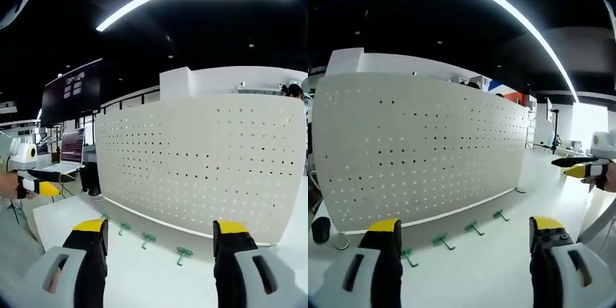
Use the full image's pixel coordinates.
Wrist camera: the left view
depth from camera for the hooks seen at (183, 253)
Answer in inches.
10.1in

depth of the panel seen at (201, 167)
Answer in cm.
30.5cm

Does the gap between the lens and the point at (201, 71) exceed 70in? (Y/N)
Y

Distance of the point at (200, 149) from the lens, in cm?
30.2cm

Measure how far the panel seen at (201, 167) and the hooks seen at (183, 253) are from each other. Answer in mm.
216mm

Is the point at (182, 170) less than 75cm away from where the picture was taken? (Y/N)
Y

